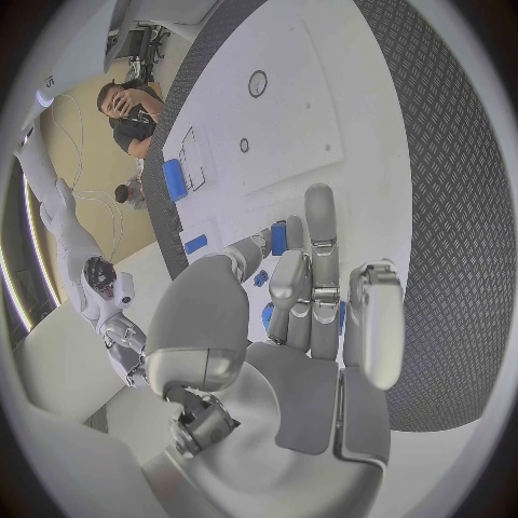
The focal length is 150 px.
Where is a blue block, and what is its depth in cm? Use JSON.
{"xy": [173, 173], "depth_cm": 21.8}
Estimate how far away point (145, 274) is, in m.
0.920
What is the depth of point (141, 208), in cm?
161.2
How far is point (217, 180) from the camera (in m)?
0.187
